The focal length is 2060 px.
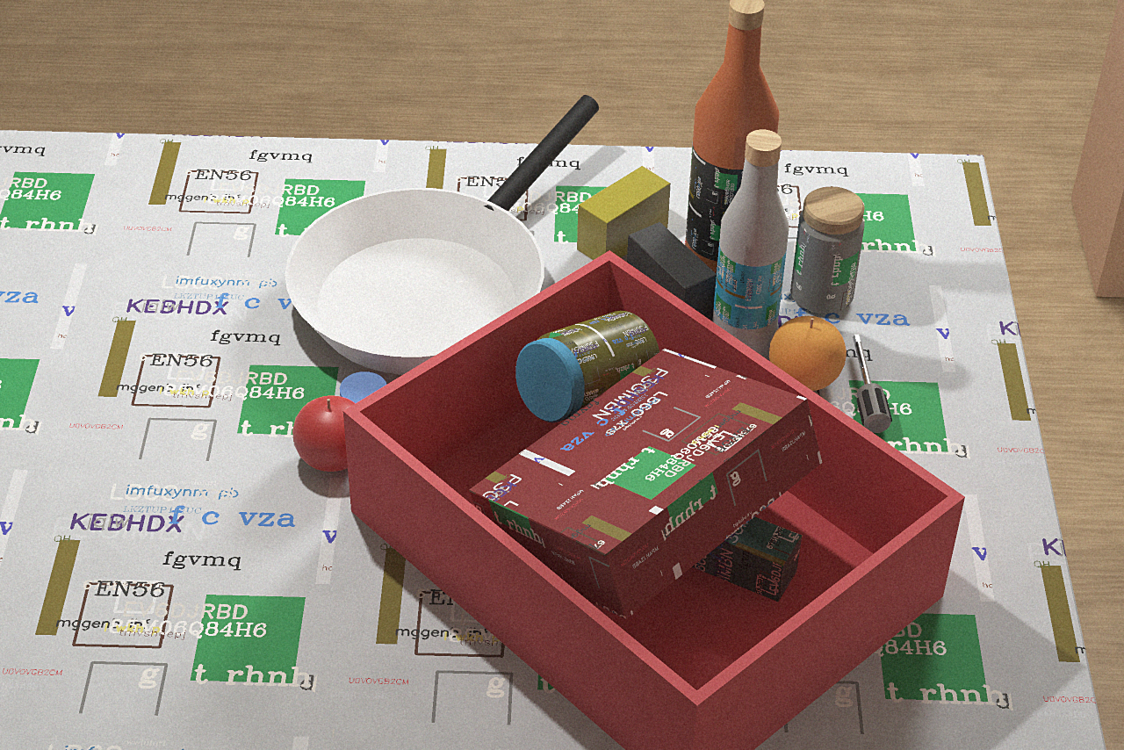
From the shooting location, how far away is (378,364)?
73.03 inches

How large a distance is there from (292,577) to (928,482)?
0.522 m

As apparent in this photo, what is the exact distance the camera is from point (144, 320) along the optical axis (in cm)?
192.1

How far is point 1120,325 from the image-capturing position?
3128 mm

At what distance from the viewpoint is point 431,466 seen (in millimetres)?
1784

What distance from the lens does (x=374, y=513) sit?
1717mm

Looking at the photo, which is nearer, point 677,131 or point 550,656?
point 550,656

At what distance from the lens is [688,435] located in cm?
160.6

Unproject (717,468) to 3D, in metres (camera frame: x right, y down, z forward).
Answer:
(0.118, 0.071, 1.560)

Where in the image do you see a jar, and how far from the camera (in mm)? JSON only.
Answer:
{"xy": [581, 363], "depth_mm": 1682}

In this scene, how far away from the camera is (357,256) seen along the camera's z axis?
1.985 metres

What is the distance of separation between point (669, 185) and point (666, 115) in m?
1.526

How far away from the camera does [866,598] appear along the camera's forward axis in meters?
1.578

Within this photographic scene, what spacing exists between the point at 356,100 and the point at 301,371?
1704mm

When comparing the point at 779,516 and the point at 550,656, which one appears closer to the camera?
the point at 550,656

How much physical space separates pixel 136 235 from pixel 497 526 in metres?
0.617

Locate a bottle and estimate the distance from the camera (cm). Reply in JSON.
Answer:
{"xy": [752, 248], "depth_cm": 180.0}

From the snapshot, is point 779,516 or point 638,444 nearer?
point 638,444

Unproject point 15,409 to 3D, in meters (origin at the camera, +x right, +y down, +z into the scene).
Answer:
(-0.486, 0.031, 1.833)
